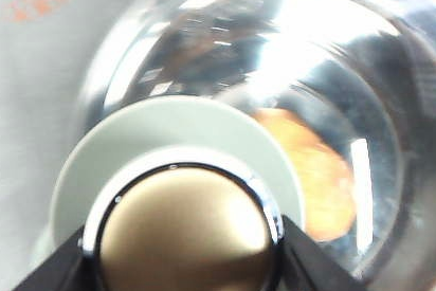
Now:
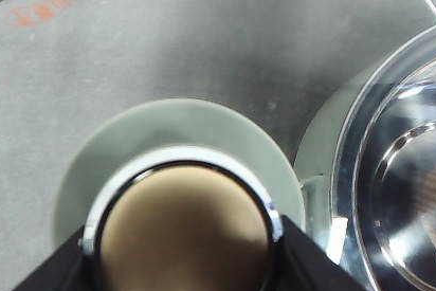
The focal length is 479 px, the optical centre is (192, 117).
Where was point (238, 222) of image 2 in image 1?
moved
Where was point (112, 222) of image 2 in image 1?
moved
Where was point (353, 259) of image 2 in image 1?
hidden
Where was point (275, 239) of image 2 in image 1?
on the gripper
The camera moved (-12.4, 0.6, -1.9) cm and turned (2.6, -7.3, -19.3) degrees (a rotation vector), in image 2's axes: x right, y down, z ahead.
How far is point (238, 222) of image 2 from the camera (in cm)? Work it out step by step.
Same point in image 1: it moved, so can't triangulate
Estimated depth ≈ 10.6 cm
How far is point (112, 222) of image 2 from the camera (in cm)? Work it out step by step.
Same point in image 1: it moved, so can't triangulate
Estimated depth ≈ 10.5 cm
